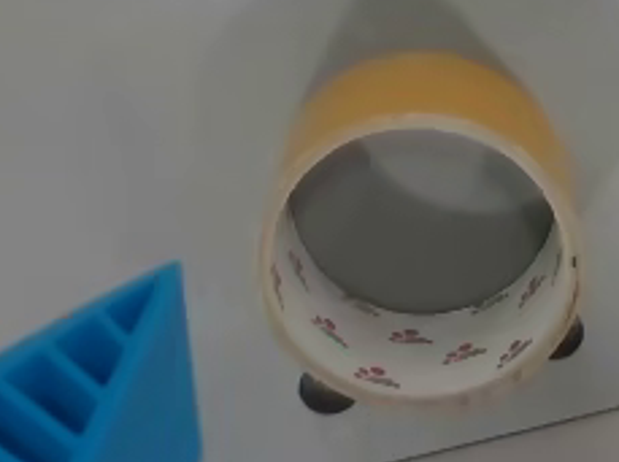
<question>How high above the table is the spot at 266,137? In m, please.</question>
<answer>Relative to the table, the height of the spot at 266,137 is 0.000 m.</answer>
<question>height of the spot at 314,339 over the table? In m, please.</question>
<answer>The spot at 314,339 is 0.041 m above the table.</answer>
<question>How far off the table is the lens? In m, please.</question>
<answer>The lens's height over the table is 0.433 m.</answer>
